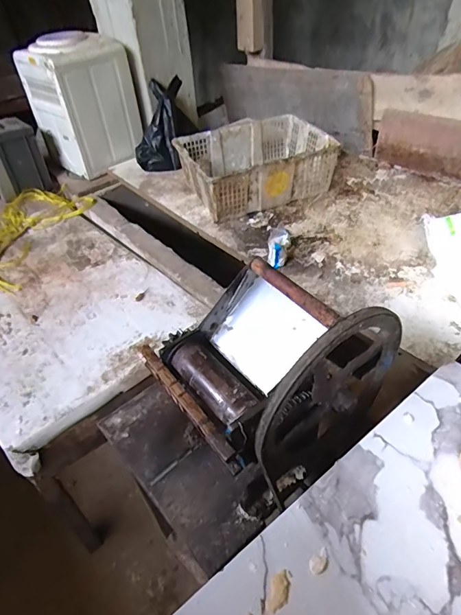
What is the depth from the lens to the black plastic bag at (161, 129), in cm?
151.3
